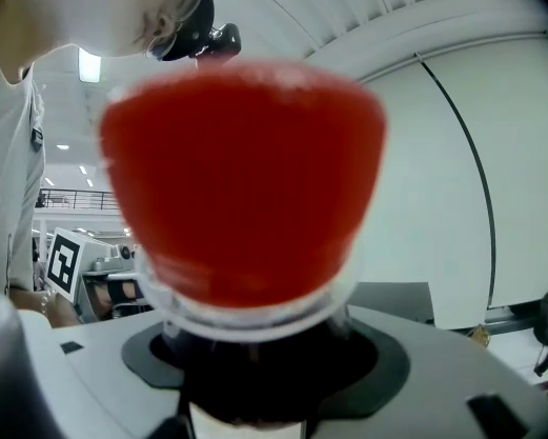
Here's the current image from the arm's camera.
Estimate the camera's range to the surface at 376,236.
104.4 cm
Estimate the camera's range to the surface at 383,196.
100.4 cm
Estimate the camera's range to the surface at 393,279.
93.8 cm
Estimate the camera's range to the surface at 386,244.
99.0 cm
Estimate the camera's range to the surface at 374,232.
104.8 cm
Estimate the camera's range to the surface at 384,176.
99.1 cm
